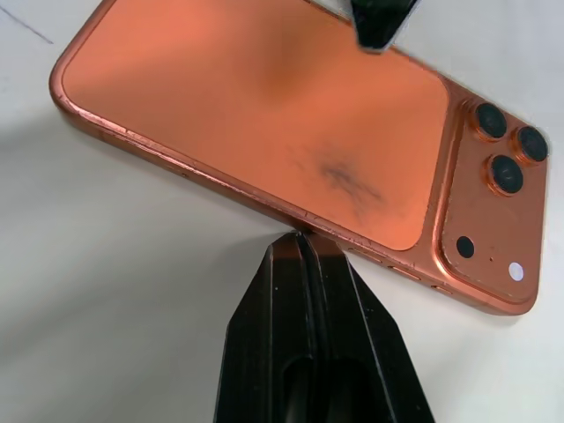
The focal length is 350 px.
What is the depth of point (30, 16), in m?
0.097
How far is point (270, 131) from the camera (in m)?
0.097
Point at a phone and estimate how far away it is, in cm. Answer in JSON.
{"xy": [257, 99], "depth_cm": 9.8}
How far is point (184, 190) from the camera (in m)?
0.095
